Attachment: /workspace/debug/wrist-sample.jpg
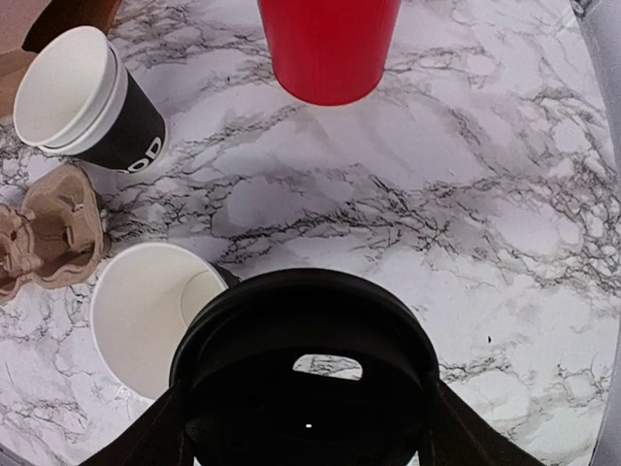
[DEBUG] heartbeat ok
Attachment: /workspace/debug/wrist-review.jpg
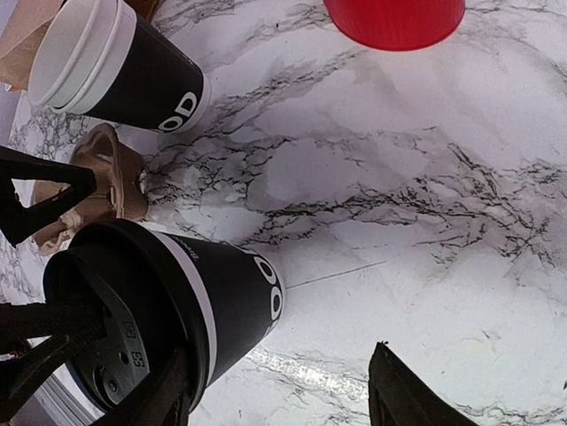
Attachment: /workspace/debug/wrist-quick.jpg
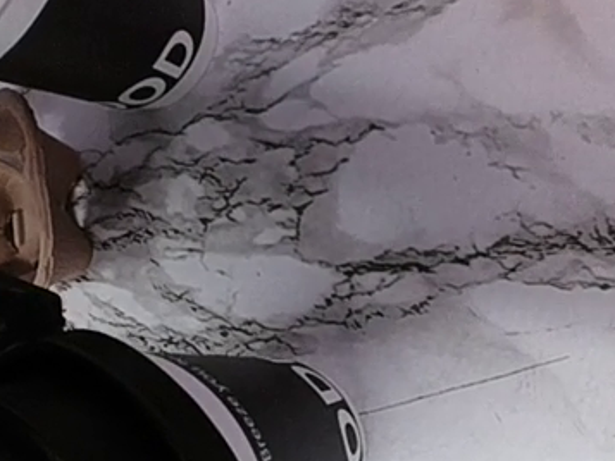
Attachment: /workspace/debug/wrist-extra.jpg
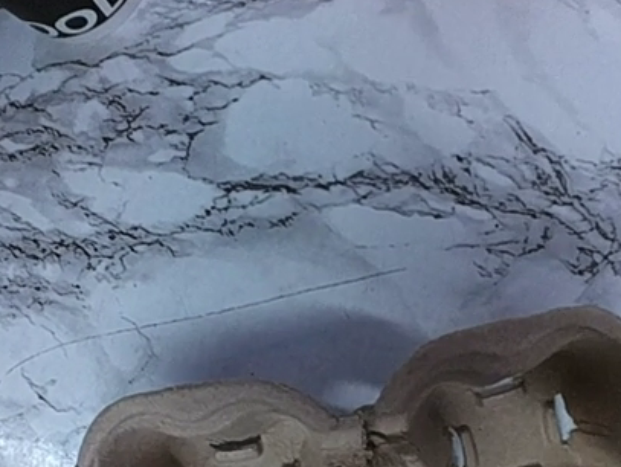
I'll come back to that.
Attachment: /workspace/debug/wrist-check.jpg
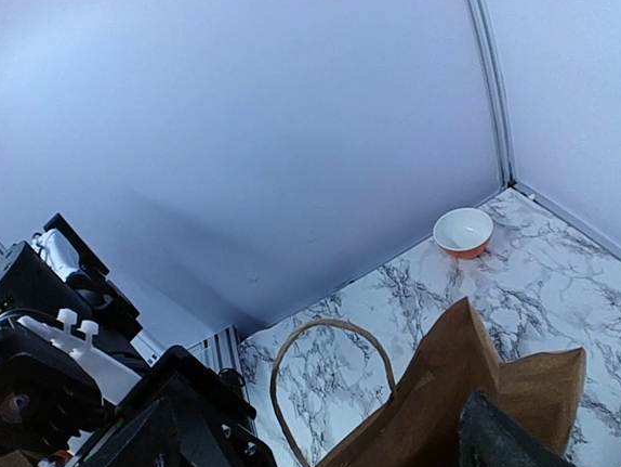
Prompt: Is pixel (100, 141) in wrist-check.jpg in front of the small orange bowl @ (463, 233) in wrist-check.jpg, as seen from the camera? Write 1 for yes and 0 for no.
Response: 1

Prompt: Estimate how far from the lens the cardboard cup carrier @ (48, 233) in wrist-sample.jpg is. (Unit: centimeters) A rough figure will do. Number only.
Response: 26

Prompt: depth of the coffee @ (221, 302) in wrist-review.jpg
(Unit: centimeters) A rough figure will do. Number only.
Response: 11

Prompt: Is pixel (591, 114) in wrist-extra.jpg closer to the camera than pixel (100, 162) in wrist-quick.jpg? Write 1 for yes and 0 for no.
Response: 1

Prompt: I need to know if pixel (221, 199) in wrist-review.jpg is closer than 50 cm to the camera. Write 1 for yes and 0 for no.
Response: 1

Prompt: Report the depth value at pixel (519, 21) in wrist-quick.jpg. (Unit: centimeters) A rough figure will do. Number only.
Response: 19

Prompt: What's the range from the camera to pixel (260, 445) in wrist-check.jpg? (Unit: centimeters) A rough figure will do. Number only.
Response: 16

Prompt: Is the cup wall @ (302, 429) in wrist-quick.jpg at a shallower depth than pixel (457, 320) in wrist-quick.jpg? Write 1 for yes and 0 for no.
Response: 1

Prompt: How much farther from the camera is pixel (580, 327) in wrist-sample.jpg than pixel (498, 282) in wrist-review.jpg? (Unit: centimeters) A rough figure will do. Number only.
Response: 10

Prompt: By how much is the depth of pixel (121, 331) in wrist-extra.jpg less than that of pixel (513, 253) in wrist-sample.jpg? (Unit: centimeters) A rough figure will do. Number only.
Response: 5

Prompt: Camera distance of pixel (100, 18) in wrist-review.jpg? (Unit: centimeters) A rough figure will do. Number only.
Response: 12

